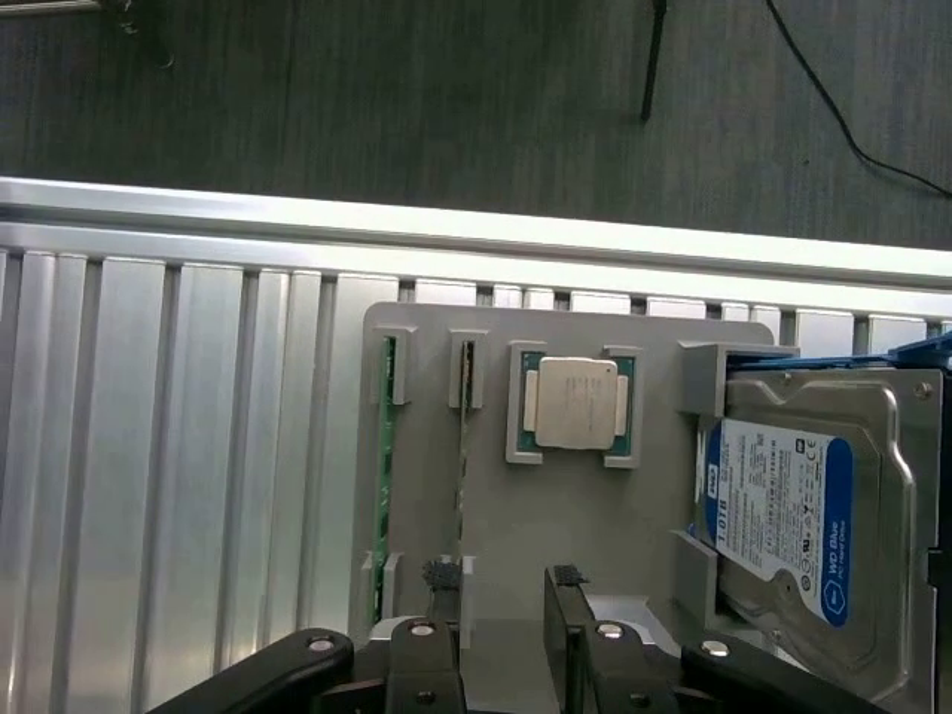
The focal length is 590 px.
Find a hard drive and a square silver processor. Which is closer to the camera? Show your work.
Hard drive: at (818, 512), depth: about 19.2 cm
Square silver processor: at (576, 390), depth: about 27.9 cm
Compare the depths: 19.2 < 27.9
Closer to the camera: hard drive
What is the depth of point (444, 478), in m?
0.29
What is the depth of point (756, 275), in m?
0.31
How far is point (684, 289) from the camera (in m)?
0.30
